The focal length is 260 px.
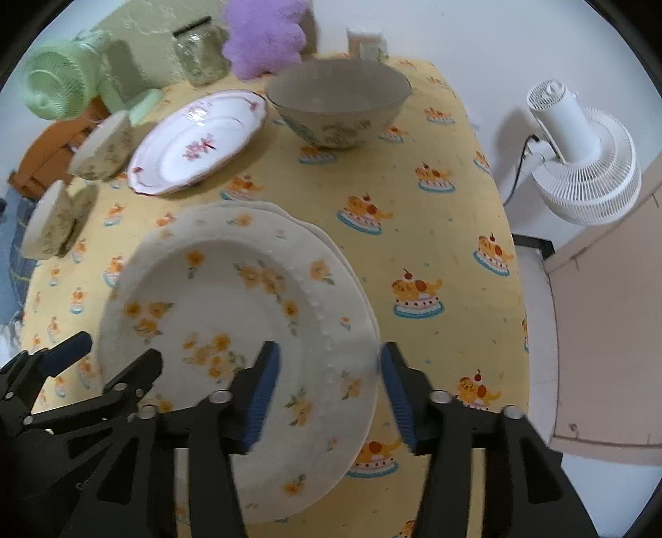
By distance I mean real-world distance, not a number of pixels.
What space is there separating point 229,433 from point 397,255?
162mm

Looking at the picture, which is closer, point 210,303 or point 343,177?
point 210,303

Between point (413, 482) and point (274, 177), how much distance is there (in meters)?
0.276

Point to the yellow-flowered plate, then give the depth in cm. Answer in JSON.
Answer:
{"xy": [232, 314], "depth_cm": 15.7}

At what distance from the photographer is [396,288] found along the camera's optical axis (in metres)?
0.178

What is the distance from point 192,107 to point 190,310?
28.0 centimetres

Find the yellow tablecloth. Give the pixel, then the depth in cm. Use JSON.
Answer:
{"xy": [435, 231], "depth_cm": 19.1}

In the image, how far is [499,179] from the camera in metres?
0.588

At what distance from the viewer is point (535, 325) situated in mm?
833

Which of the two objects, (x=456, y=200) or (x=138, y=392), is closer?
(x=138, y=392)

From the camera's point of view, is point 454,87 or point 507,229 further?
point 454,87

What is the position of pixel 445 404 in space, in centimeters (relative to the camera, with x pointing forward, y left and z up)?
(7.1, -3.8, -4.0)

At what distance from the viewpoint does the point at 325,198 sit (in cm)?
20.7

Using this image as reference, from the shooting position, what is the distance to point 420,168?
215 mm

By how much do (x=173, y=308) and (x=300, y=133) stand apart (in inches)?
6.79

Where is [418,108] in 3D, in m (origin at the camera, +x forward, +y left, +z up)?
(0.250, -0.111, 0.219)

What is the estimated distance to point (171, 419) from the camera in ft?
0.210

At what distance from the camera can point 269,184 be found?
217 mm

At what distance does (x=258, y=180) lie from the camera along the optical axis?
0.219m
